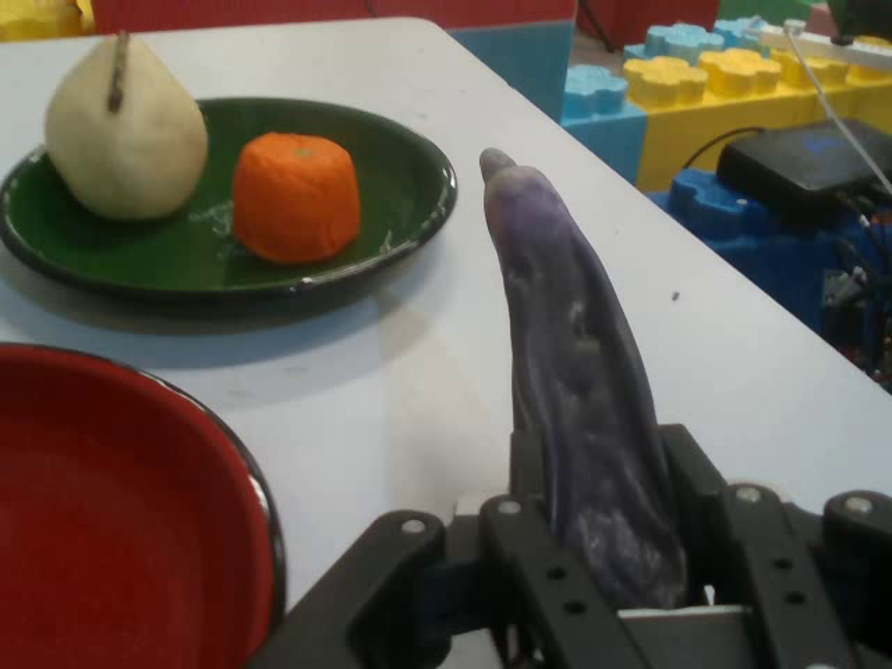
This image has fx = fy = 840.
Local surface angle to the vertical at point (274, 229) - 4°
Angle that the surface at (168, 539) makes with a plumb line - 64°
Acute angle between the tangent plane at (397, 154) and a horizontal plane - 42°
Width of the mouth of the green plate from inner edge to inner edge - 20.3 cm
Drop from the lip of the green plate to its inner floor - 3.0 cm
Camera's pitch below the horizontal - 36°
